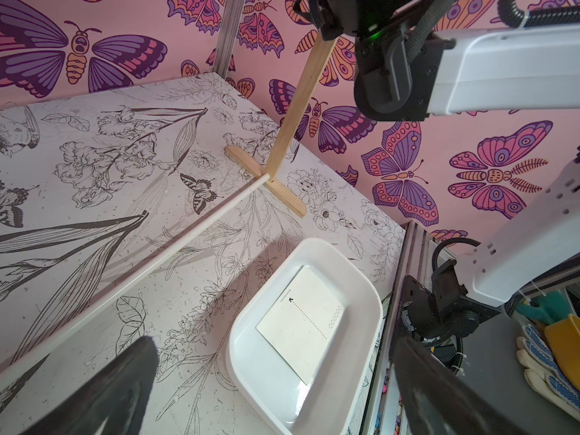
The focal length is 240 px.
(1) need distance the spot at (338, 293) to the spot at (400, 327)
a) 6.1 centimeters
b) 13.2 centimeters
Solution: b) 13.2 centimeters
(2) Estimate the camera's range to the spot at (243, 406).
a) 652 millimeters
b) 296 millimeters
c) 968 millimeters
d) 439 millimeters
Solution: b) 296 millimeters
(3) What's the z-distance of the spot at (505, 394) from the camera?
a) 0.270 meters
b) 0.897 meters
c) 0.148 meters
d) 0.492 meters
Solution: d) 0.492 meters
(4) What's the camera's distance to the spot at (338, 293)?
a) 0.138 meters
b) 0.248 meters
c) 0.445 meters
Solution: c) 0.445 meters
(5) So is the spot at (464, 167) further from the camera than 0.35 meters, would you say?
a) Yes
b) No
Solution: a) Yes
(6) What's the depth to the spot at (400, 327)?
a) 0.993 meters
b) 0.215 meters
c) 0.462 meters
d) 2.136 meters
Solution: c) 0.462 meters
